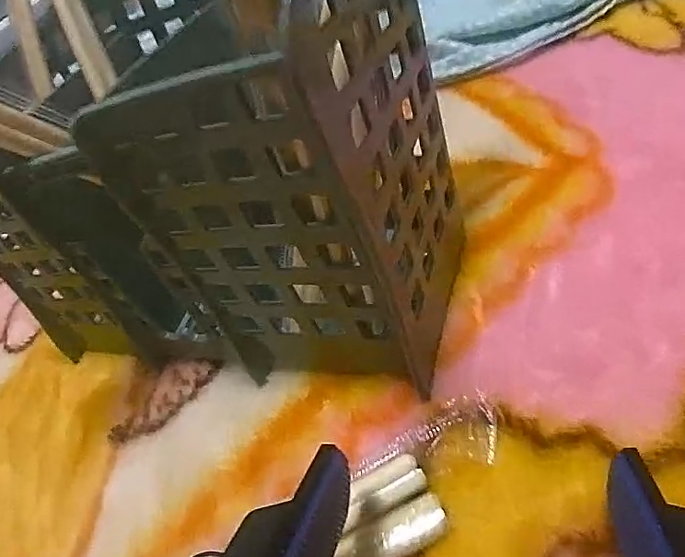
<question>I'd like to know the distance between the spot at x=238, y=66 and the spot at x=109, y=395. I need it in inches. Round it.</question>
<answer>6 in</answer>
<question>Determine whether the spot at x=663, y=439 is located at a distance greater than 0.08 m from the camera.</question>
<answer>yes</answer>
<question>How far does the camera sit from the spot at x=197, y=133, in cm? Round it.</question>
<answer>11 cm</answer>
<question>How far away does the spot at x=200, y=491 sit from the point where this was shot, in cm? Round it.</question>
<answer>17 cm</answer>
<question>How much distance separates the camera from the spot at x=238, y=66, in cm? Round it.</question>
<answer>10 cm</answer>
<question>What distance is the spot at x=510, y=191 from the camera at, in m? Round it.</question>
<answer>0.20 m</answer>
